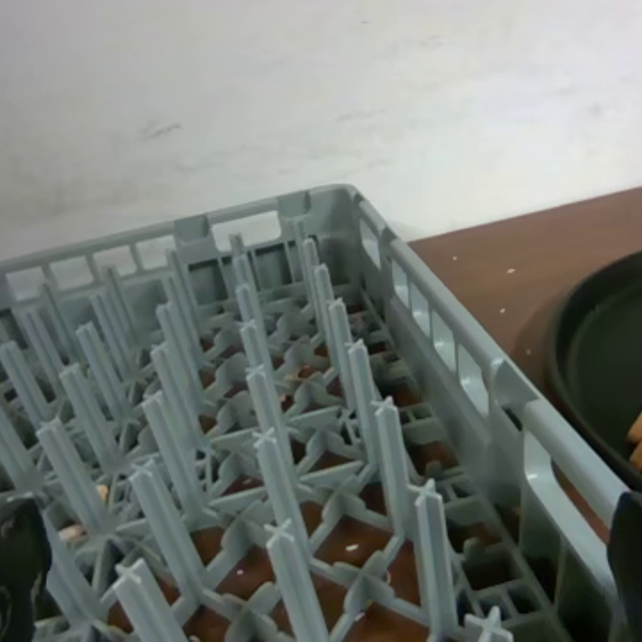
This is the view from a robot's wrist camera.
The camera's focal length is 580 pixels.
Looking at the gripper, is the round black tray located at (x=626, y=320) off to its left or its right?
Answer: Going by the photo, right.
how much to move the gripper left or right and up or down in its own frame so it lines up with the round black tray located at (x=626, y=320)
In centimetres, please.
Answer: Go 22.2 cm right and 11.9 cm down.
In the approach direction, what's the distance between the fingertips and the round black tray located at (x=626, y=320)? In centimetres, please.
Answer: It's 32.3 cm.
